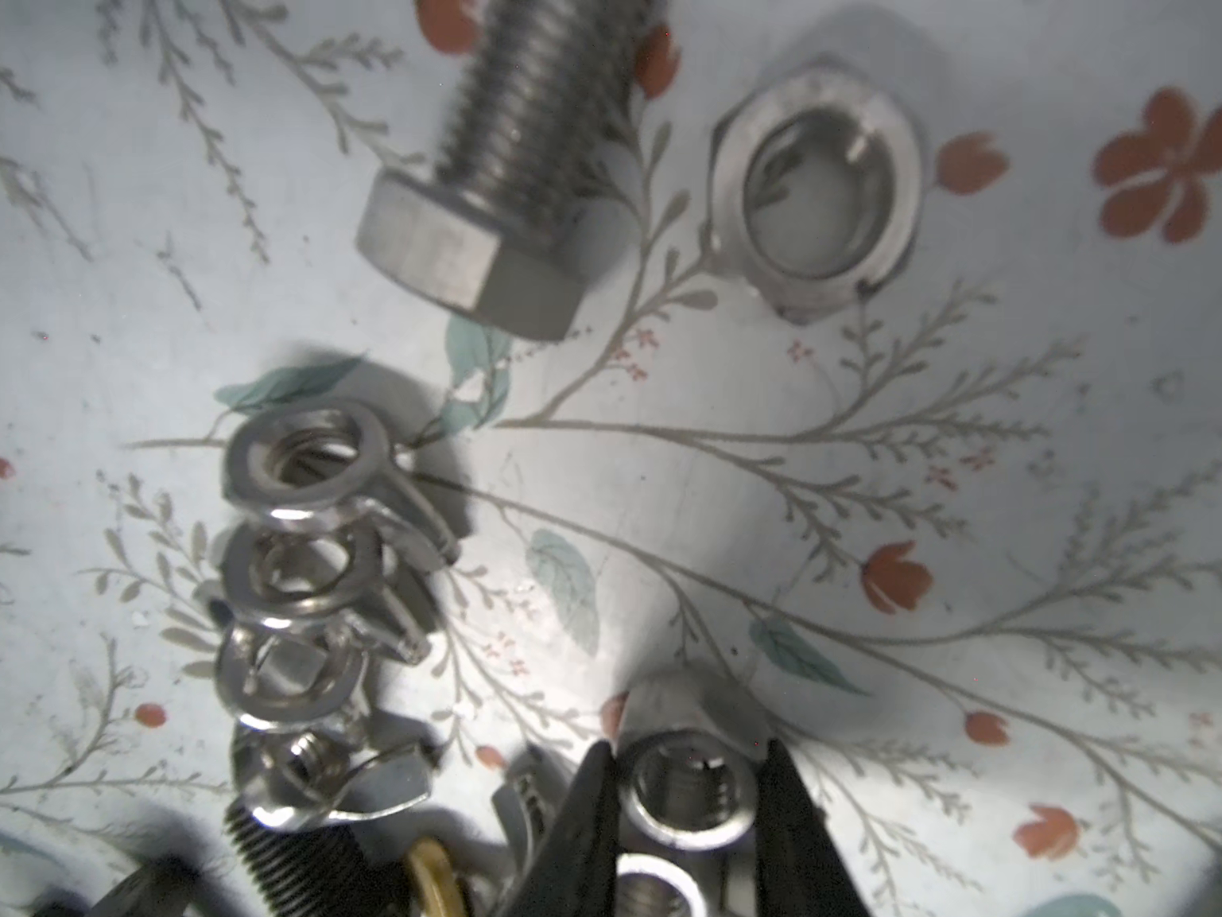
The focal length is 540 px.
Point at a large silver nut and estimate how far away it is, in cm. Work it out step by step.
Position in the image: (312, 472)
Endpoints: (334, 531), (368, 408)
Span in the image = √((368 - 334)² + (531 - 408)²) = 128 px
Real span ≈ 1.8 cm
Distance = focal length · real span / span in the image = 540 · 1.8 / 128 = 7.6 cm
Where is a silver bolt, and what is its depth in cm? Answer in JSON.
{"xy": [459, 236], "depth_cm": 5.6}
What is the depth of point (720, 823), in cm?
9.3
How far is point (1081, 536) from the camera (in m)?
0.080
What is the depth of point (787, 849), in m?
0.071
